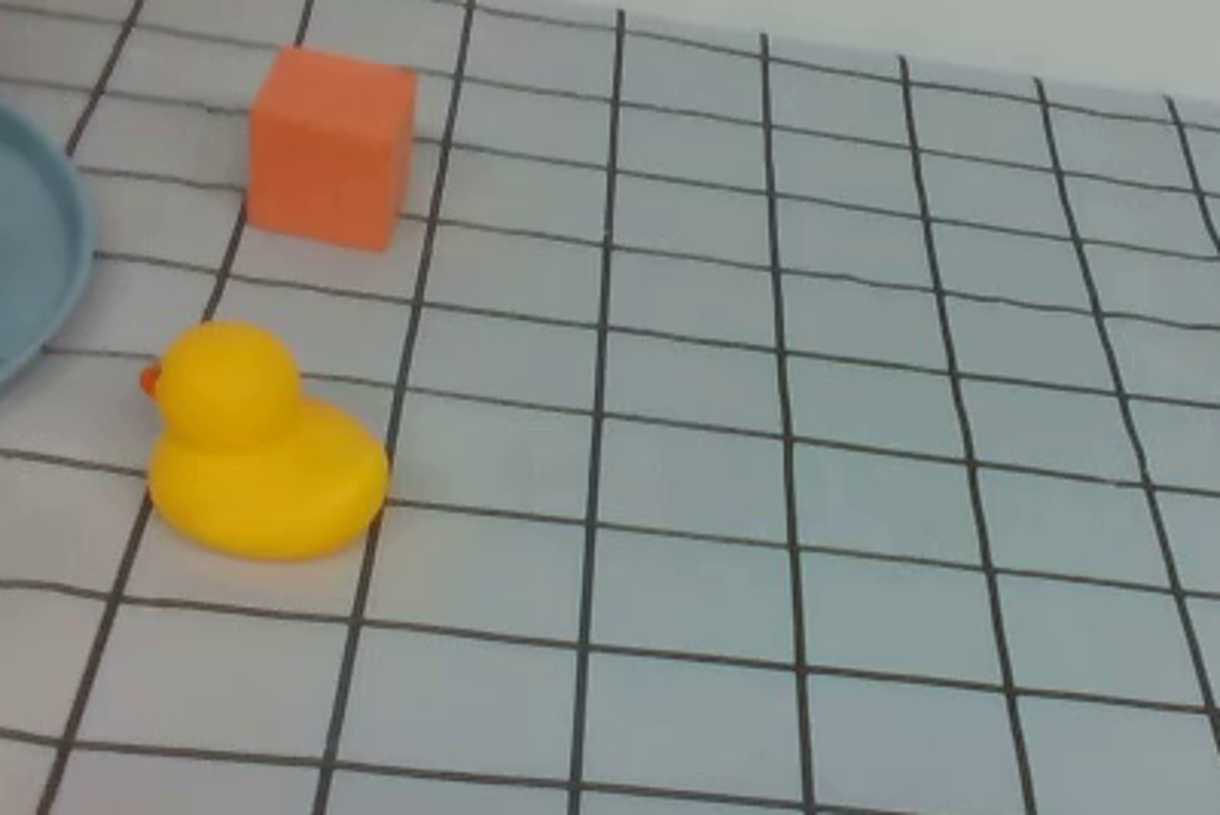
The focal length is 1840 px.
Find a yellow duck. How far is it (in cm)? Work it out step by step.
Pixel: (260, 447)
Endpoints: (159, 368), (340, 549)
Span in pixels = sqrt((340 - 159)**2 + (549 - 368)**2) = 256 px
Physical span ~ 4.9 cm
Distance = focal length * physical span / span in pixels = 1840 * 4.9 / 256 = 35.2 cm
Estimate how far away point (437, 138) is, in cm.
48.8
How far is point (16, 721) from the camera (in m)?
0.327
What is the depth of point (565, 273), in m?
0.460
